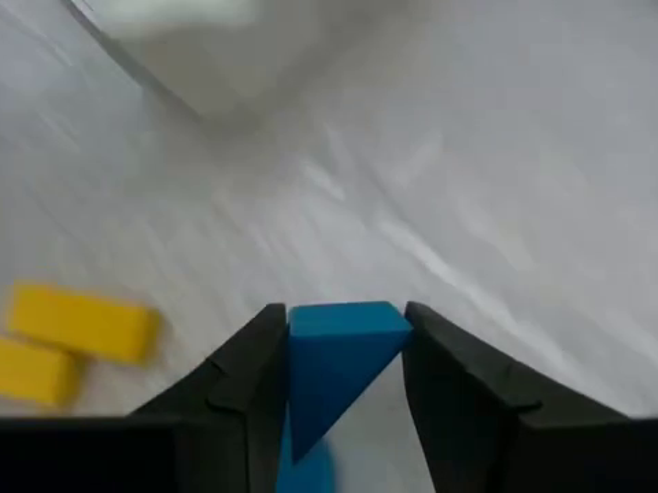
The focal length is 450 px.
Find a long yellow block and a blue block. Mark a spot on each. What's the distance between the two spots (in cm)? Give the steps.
Long yellow block: at (102, 327), depth: about 20.2 cm
Blue block: at (348, 336), depth: about 8.8 cm
Difference across the image: about 10.1 cm
Depth difference = 20.2 - 8.8 = 11.4 cm
Distance = sqrt(difference across the image^2 + depth difference^2) = sqrt(10.1^2 + 11.4^2) = 15.2 cm
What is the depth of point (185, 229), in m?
0.221
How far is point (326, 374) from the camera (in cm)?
9.1
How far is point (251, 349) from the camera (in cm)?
7.7
